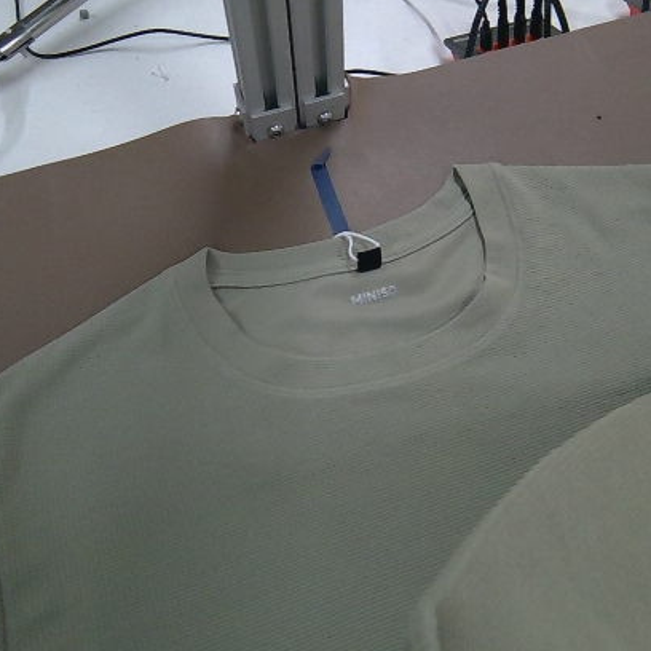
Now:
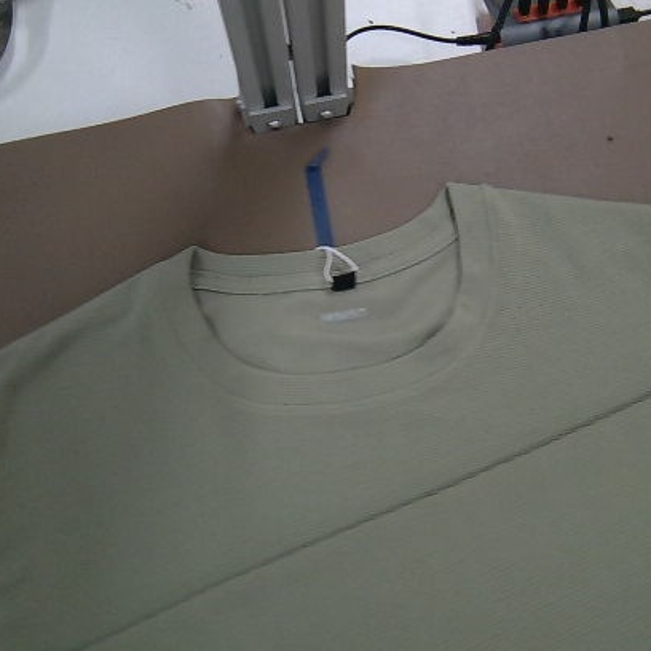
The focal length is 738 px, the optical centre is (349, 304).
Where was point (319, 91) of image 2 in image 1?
on the gripper
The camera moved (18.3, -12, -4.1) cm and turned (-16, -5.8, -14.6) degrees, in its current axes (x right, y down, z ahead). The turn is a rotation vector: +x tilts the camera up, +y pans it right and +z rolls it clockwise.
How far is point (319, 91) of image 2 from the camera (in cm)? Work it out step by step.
In image 1: it moves with the camera, so can't triangulate
Estimated depth ≈ 45.4 cm
